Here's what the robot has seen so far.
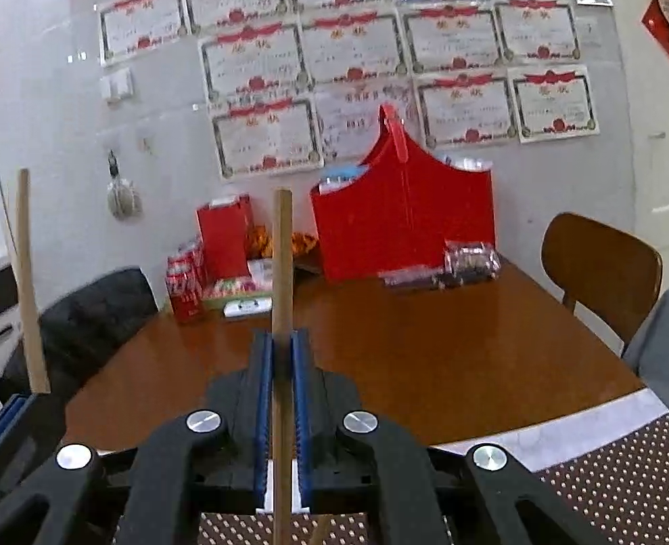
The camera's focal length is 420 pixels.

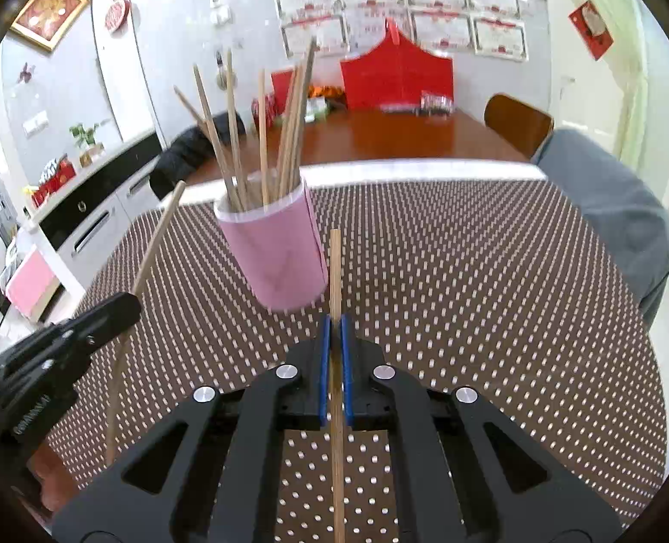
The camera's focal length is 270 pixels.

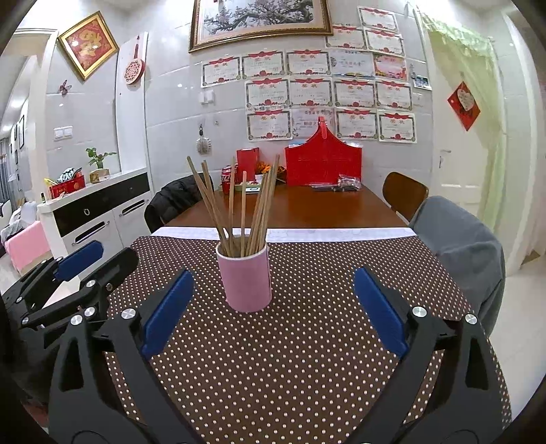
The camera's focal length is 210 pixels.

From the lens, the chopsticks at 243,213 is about 362 mm away.
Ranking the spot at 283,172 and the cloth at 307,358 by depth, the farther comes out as the spot at 283,172.
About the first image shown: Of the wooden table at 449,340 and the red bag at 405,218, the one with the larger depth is the red bag.
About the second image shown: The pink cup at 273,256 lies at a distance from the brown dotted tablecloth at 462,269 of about 185 mm.
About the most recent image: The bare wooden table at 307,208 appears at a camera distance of 778 mm.
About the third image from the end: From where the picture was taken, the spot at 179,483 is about 62 mm away.
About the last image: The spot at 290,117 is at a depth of 1191 mm.
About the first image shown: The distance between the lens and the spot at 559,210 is 1095 mm.
